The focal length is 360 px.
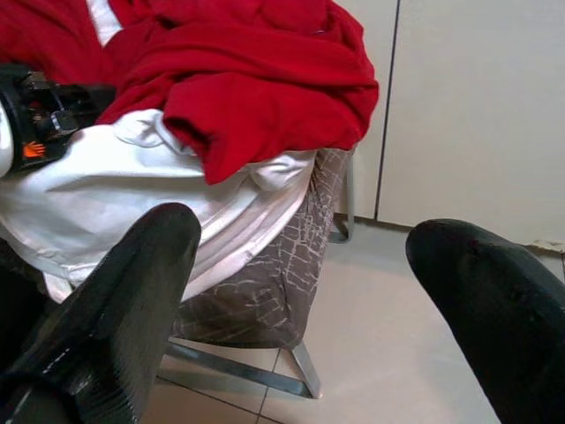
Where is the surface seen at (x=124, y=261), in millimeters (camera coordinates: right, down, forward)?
(-30, 10, 68)

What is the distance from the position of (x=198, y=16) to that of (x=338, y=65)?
0.104 metres

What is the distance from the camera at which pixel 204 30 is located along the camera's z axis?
23.4cm

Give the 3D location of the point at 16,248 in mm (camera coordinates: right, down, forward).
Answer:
(-226, 35, 304)

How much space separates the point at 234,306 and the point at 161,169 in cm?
17.7

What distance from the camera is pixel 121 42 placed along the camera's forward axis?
0.281m

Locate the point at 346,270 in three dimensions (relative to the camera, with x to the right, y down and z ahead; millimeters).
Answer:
(146, 143, 820)

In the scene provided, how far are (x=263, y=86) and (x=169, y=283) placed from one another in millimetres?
185

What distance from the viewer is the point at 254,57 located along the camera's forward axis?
0.233 metres

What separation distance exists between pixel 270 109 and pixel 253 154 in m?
0.032

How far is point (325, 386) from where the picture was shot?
688mm

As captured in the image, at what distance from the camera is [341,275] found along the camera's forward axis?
0.815m

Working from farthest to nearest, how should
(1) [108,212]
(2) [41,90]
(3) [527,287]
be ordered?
(1) [108,212]
(2) [41,90]
(3) [527,287]

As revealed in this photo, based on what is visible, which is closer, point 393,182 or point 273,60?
point 273,60

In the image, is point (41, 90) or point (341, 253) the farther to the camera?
point (341, 253)

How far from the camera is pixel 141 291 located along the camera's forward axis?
6.6 cm

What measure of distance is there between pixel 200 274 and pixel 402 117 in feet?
1.367

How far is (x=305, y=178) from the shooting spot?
35.7cm

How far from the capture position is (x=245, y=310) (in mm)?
366

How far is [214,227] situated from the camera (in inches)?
12.20

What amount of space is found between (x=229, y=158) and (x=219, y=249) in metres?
0.132

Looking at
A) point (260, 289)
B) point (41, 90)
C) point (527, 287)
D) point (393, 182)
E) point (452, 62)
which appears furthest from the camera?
point (393, 182)

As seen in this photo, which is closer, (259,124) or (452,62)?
(259,124)
